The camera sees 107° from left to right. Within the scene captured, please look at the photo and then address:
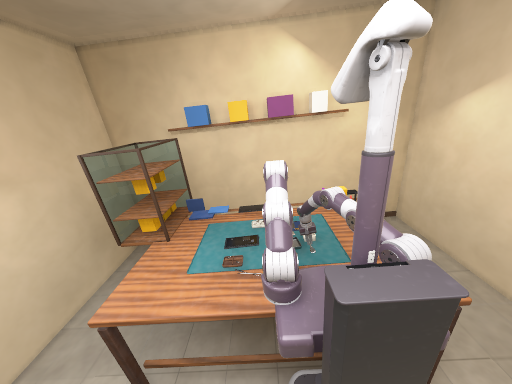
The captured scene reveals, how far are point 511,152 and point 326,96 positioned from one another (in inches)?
61.82

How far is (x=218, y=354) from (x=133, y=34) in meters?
3.116

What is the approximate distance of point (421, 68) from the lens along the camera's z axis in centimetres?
216.9

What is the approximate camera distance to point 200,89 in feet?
7.473

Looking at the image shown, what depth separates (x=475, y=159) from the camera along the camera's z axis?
5.645ft

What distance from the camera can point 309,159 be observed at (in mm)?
2578

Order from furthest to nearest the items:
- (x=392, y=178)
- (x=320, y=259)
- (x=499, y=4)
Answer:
(x=392, y=178) → (x=499, y=4) → (x=320, y=259)

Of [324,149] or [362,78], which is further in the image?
[324,149]

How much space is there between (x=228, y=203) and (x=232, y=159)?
2.199 feet

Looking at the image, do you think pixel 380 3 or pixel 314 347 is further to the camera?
pixel 380 3

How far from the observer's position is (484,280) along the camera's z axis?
5.708 ft

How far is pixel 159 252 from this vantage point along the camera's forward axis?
1445 mm

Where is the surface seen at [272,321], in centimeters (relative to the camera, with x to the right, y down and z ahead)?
(14.0, 109.6, 160.9)

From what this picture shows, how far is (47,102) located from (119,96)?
67.7 centimetres

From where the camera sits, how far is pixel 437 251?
213.2cm

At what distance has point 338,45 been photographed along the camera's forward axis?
6.885ft

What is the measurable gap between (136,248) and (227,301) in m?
2.434

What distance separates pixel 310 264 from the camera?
1.165m

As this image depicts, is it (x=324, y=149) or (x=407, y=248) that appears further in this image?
(x=324, y=149)

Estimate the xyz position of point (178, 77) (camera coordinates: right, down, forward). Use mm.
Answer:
(-911, -1345, 2234)

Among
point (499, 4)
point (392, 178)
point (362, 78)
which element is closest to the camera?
point (362, 78)

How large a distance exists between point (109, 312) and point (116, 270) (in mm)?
1744

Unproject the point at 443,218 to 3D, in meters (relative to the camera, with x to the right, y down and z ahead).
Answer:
(2.061, 0.291, 2.089)
